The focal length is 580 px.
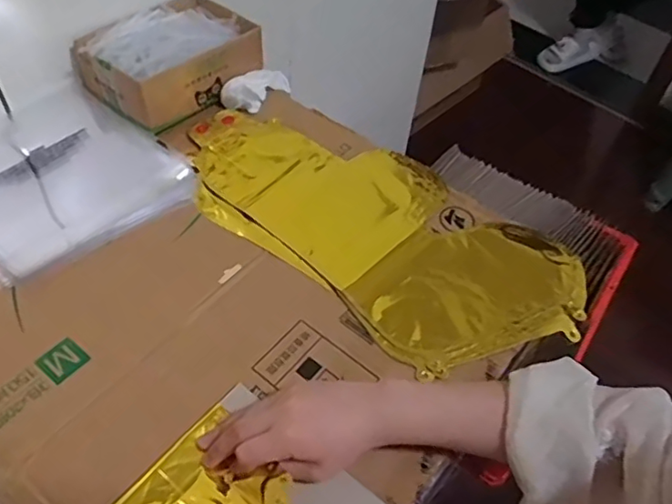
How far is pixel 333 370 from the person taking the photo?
1.675 feet

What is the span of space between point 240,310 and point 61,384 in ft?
0.53

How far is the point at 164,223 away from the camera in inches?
23.28

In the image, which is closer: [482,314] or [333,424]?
[333,424]

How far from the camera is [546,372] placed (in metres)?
0.46

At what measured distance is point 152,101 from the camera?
0.65m

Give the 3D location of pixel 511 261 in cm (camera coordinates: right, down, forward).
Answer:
(18.1, 1.0, 60.1)

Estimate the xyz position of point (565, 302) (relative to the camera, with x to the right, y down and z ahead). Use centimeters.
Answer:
(22.9, 5.0, 58.1)

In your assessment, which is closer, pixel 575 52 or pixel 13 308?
pixel 13 308

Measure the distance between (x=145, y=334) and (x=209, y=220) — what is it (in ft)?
0.47

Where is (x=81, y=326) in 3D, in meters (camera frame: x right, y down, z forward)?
(-0.225, 0.065, 0.515)

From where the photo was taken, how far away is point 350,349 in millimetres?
525

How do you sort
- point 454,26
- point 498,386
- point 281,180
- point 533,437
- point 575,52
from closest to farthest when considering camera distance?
point 533,437 < point 498,386 < point 281,180 < point 454,26 < point 575,52

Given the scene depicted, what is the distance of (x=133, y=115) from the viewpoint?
2.244ft

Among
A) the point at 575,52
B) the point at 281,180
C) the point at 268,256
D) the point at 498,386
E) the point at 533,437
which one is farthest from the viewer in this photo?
the point at 575,52

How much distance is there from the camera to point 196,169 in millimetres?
641

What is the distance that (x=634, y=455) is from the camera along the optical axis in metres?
0.41

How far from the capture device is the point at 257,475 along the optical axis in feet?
1.41

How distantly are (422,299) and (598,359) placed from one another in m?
1.34

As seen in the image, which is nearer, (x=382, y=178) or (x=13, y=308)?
(x=13, y=308)

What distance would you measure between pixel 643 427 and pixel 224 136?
51.3 cm

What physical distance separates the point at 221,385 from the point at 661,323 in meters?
1.58

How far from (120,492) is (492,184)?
32.63 inches
